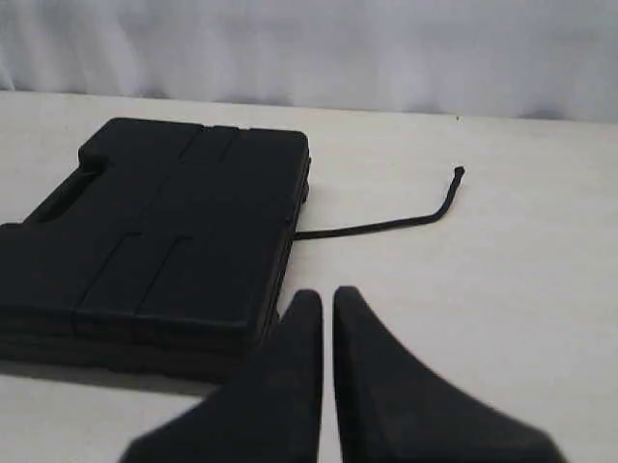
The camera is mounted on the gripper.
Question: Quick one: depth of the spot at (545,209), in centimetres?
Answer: Roughly 46.4 cm.

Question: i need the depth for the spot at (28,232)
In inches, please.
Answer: Roughly 13.1 in from the viewpoint.

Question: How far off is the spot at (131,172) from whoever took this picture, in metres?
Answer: I'd estimate 0.398 m.

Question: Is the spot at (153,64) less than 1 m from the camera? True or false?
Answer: True.

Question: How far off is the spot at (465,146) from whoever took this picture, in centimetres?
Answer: I'd say 56.6 cm.

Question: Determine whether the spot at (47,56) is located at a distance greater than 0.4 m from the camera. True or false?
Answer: True.

